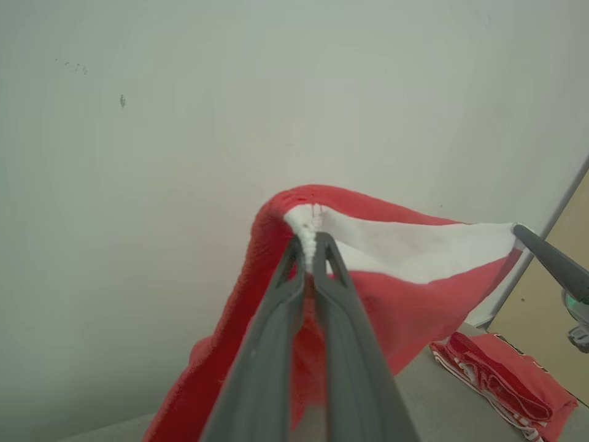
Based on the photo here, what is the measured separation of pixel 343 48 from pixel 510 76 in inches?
15.57

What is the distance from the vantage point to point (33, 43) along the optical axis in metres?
0.220

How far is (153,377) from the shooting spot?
395mm

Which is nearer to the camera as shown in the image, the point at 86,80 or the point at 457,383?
the point at 86,80

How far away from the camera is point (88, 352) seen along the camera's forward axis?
13.07 inches

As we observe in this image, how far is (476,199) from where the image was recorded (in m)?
0.656

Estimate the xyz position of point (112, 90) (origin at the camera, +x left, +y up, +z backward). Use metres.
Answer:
(0.156, 0.112, -0.259)

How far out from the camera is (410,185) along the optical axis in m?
0.529

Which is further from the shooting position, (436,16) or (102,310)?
(436,16)

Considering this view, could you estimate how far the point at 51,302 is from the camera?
29.3cm

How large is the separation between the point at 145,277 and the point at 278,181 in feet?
0.645

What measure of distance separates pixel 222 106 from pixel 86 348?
31.0 centimetres

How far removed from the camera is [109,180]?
0.283 metres

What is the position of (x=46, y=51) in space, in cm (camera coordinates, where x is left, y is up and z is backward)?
(18.9, 12.9, -22.7)

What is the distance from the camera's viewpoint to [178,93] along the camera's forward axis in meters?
0.288

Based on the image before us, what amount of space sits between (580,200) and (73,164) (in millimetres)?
1248

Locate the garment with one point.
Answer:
[404, 306]

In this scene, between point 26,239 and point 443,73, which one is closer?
point 26,239
